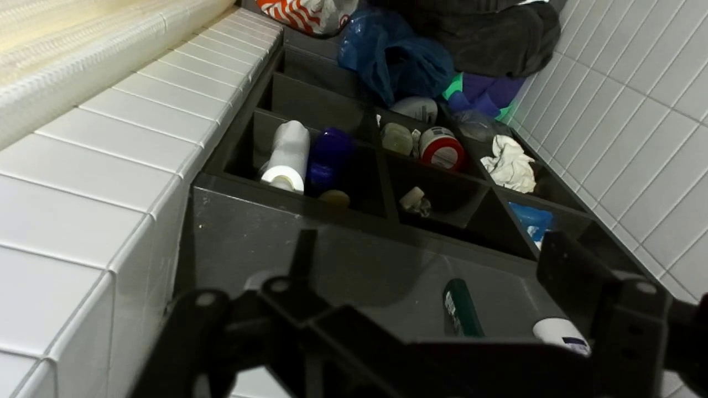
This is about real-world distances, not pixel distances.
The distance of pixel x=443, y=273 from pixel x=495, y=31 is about 93.5 centimetres.
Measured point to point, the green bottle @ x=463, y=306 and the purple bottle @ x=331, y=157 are 36.8 centimetres apart.
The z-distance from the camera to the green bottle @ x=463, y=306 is 52.3 centimetres.
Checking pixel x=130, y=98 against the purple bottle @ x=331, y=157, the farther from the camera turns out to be the purple bottle @ x=331, y=157.
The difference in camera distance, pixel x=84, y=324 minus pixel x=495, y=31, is -93.8 centimetres.
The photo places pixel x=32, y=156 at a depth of 36.7 centimetres.
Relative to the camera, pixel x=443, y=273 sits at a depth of 55.4 centimetres.
